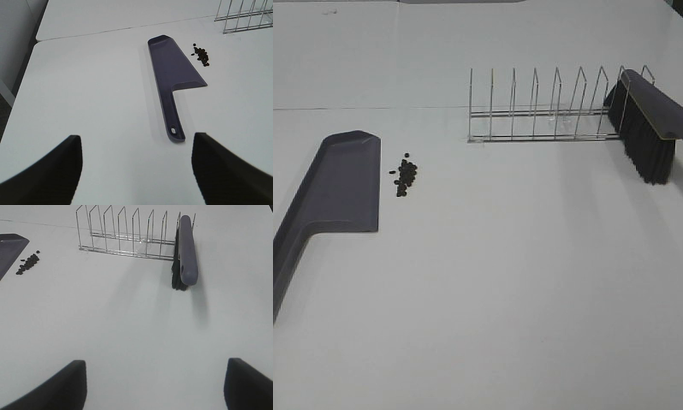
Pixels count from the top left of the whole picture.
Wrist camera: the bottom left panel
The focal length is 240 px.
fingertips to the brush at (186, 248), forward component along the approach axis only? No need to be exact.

Roughly 36 centimeters.

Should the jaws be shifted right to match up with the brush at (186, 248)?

yes

